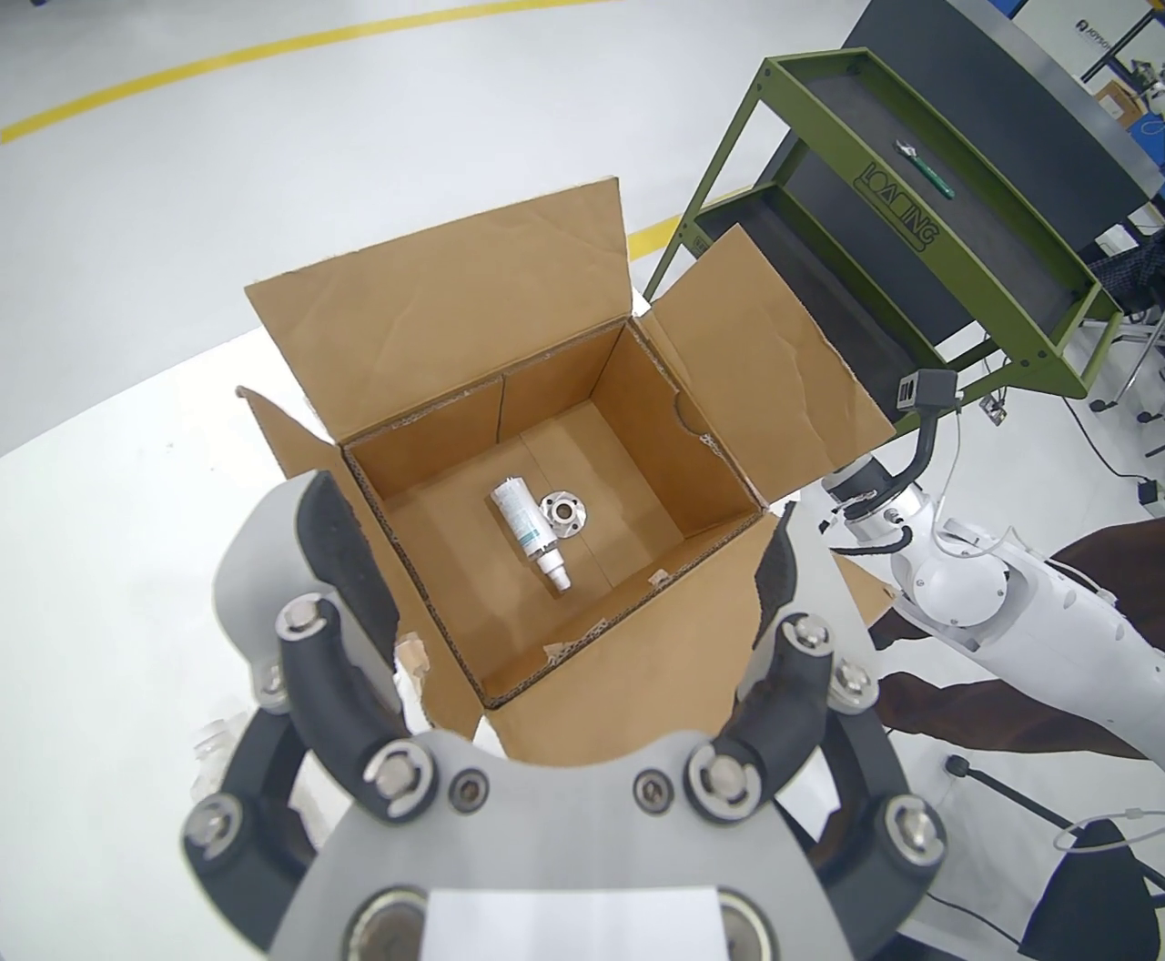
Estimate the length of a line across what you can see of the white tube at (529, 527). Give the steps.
Real span ≈ 13.9 cm
Edge pixels: (504, 482), (565, 589)
Span in the image = √((565 - 504)² + (589 - 482)²) = 123 px
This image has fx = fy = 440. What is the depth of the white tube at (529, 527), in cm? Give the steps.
Distance = focal length × real span / span in the image = 440 × 13.9 / 123 = 49.7 cm
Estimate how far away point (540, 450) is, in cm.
56.0
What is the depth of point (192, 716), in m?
0.417
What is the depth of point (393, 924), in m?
0.048
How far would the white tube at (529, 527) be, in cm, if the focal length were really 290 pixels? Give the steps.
Distance = focal length × real span / span in the image = 290 × 13.9 / 123 = 32.8 cm
